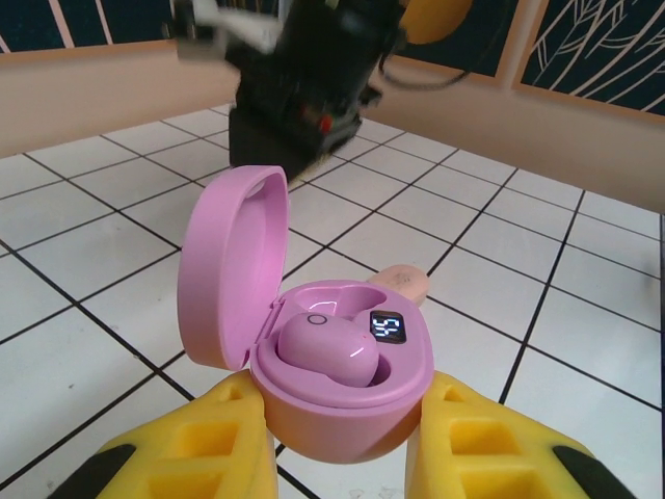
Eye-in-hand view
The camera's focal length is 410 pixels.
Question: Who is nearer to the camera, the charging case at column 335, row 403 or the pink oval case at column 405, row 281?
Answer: the charging case

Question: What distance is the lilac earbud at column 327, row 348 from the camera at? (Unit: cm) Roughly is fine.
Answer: 8 centimeters

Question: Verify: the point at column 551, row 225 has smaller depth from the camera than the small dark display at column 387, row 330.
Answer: no

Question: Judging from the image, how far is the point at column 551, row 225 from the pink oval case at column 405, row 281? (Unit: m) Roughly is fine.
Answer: 0.28 meters

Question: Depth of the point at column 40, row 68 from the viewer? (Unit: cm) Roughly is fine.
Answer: 50 centimeters

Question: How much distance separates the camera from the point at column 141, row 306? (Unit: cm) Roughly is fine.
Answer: 32 centimeters

